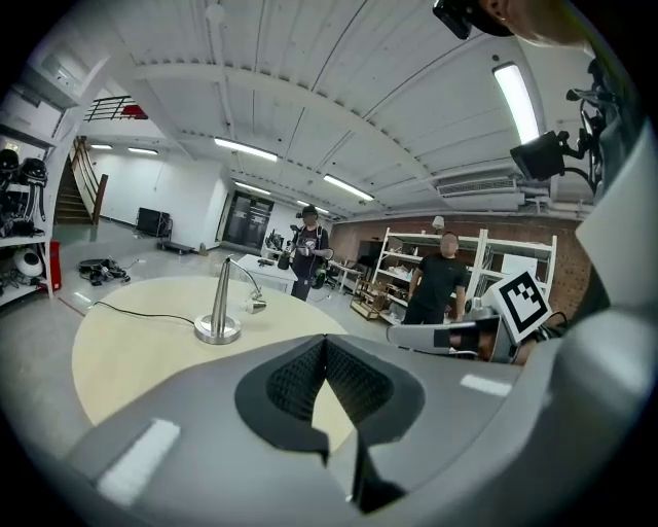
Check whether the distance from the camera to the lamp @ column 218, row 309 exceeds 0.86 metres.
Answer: no
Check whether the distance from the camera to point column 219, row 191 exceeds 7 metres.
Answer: no
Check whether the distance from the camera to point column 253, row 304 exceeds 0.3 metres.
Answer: yes
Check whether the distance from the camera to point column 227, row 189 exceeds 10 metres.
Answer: no
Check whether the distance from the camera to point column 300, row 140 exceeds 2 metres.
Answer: yes
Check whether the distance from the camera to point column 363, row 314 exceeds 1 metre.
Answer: yes
